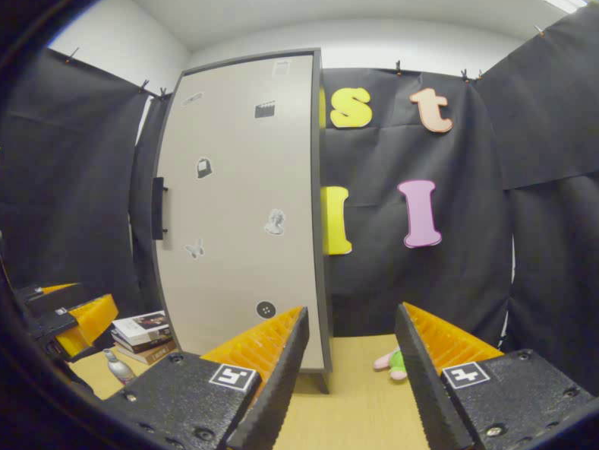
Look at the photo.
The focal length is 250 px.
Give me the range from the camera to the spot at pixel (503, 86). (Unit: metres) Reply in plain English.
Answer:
0.556 m or so.
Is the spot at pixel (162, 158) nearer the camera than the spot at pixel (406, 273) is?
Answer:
Yes.
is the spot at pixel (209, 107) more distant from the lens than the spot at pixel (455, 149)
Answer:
No.
